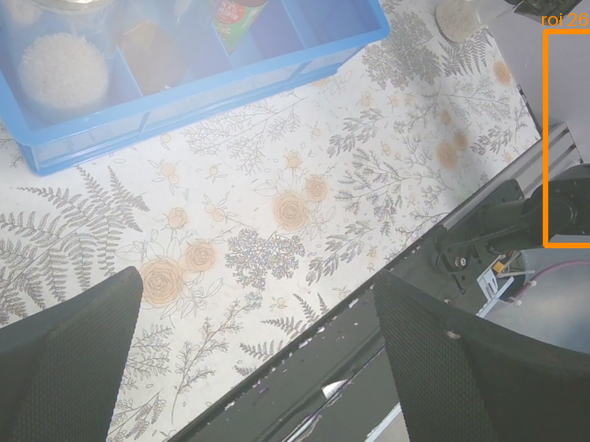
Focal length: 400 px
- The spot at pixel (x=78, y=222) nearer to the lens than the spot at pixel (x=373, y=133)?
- yep
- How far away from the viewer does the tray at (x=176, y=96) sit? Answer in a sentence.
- The distance from the camera to the tray at (x=176, y=96) is 27.2 cm.
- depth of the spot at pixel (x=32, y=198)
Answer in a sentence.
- The spot at pixel (x=32, y=198) is at a depth of 28.7 cm.
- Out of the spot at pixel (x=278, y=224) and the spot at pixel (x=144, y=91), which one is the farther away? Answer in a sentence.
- Comparing how far the spot at pixel (x=278, y=224) and the spot at pixel (x=144, y=91) are from the camera, the farther is the spot at pixel (x=278, y=224).
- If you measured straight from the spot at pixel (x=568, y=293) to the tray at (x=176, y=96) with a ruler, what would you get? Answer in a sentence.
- The Euclidean distance from the spot at pixel (x=568, y=293) to the tray at (x=176, y=96) measures 63.1 cm.
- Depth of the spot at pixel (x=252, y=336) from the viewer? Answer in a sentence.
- From the lens, the spot at pixel (x=252, y=336) is about 36.0 cm away.
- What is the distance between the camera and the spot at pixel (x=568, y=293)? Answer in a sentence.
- Measured from the camera, the spot at pixel (x=568, y=293) is 61.8 cm away.
